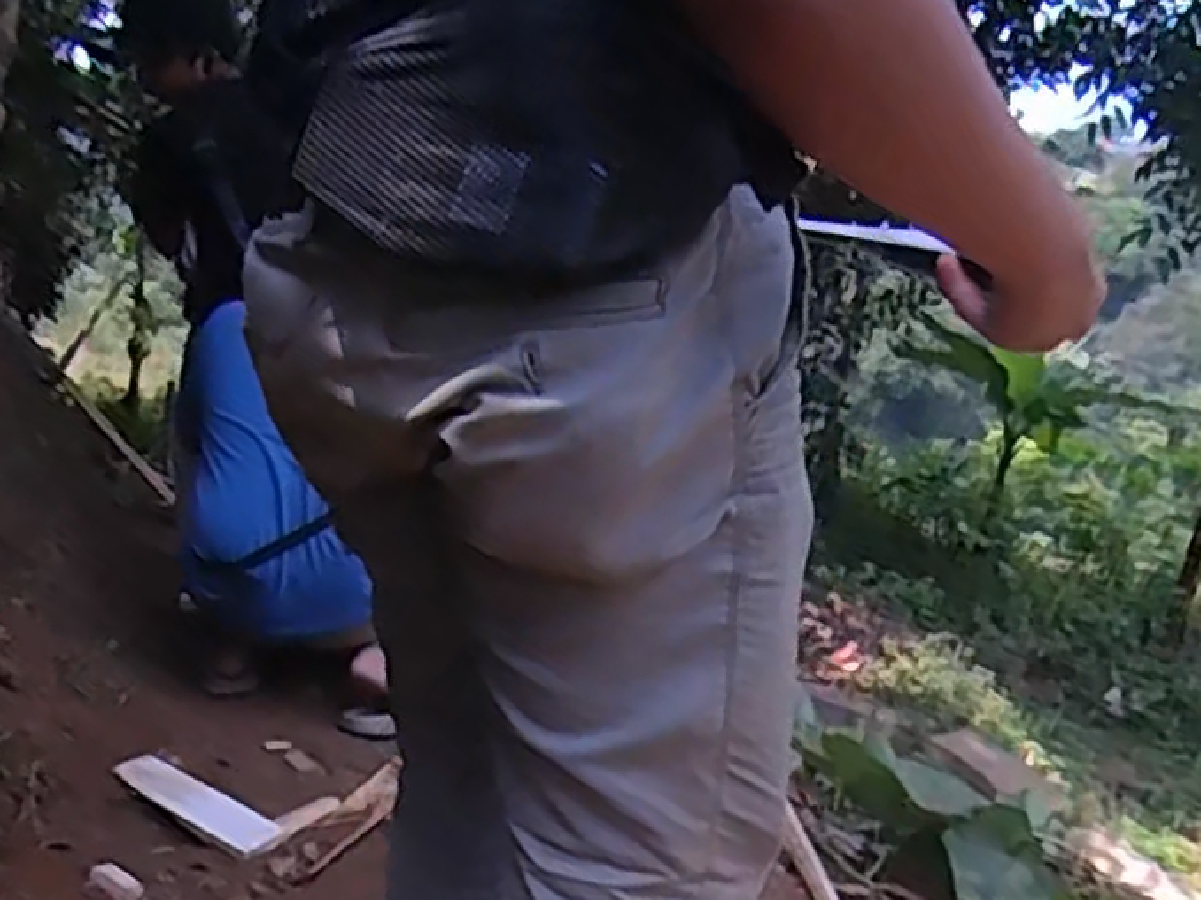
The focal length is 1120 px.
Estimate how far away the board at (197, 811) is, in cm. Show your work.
Endpoints: (120, 762), (269, 848)
Real span: about 25.6 cm
Span in pixels = sqrt((269 - 120)^2 + (848 - 762)^2) = 172 px
Distance = focal length * real span / span in pixels = 1120 * 25.6 / 172 = 166.7 cm
